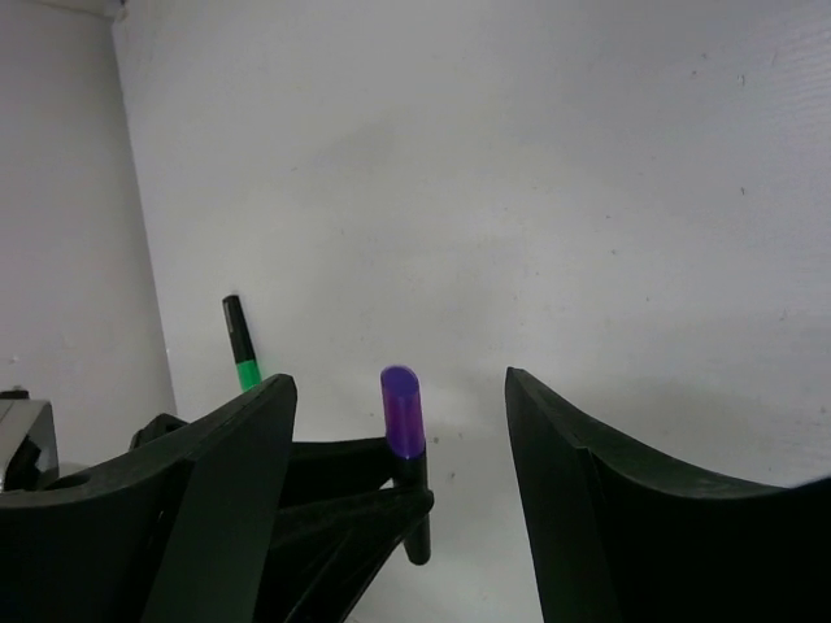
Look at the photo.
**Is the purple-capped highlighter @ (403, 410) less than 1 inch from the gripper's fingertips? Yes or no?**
No.

